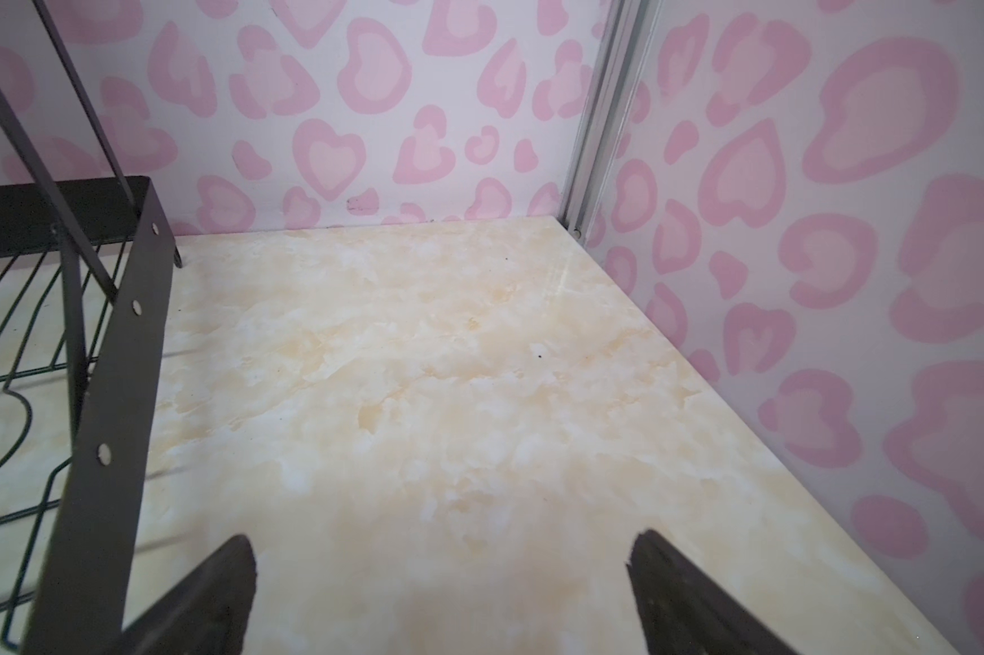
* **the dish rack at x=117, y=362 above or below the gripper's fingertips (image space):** above
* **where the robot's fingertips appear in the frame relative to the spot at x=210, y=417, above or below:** below
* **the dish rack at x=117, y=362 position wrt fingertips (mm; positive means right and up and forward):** [-145, 1, 90]
